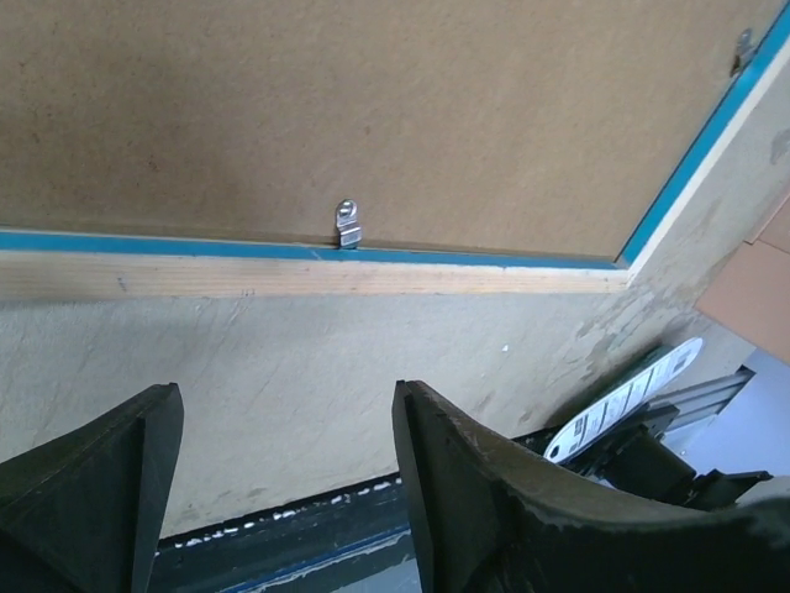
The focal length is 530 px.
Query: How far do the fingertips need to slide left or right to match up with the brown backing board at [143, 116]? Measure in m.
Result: left: 0.035
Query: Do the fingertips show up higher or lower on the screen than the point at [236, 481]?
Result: higher
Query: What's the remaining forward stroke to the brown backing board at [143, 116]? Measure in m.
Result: 0.041
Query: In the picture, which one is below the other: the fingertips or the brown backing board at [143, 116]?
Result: the fingertips
